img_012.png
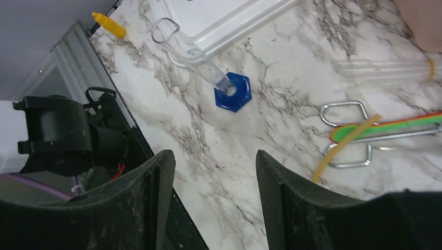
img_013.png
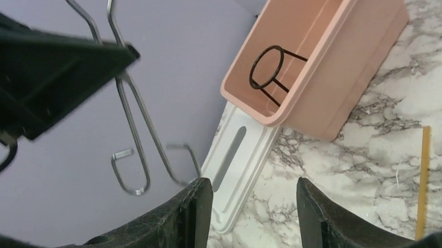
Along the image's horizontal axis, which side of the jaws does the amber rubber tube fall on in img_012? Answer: right
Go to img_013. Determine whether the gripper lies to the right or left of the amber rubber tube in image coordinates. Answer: left
